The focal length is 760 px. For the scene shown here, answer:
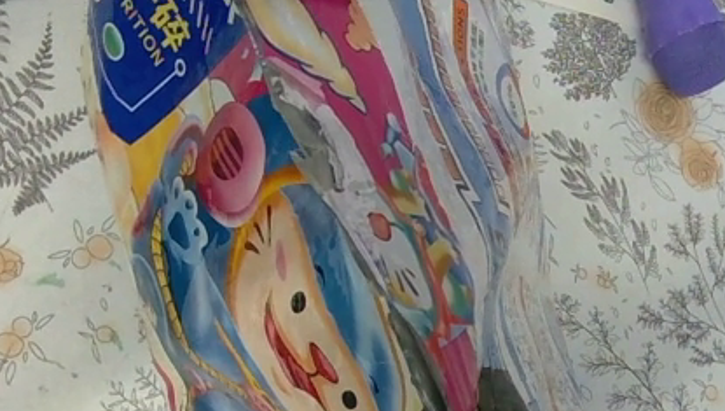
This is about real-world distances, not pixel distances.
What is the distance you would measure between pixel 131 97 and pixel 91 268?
0.534 feet

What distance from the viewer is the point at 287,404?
21.0 centimetres

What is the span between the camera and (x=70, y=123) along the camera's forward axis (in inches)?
16.13

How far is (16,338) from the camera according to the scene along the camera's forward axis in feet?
1.253

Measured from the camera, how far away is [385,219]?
0.452 ft

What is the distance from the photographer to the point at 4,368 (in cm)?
37.8

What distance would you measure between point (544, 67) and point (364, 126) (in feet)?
1.101

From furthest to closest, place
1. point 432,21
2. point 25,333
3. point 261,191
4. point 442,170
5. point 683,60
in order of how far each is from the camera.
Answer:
point 683,60 → point 25,333 → point 261,191 → point 432,21 → point 442,170

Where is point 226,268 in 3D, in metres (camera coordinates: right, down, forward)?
(-0.038, 0.018, 0.224)

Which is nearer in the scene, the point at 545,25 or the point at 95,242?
the point at 95,242

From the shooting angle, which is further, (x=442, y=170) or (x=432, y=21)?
(x=432, y=21)

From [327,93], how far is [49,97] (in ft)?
1.016

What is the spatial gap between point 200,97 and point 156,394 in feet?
0.666

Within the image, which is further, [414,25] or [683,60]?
[683,60]

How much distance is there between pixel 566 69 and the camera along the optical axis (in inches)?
17.86

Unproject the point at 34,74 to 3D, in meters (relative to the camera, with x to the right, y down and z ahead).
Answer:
(-0.160, -0.063, 0.413)

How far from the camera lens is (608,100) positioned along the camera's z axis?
45.3 centimetres

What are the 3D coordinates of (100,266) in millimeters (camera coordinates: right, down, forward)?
(-127, 31, 395)

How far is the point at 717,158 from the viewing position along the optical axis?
45.5cm

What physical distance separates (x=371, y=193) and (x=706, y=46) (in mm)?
358

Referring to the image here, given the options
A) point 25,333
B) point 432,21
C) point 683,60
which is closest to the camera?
point 432,21

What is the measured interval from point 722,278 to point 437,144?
0.354 metres

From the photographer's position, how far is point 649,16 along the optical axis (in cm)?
44.9
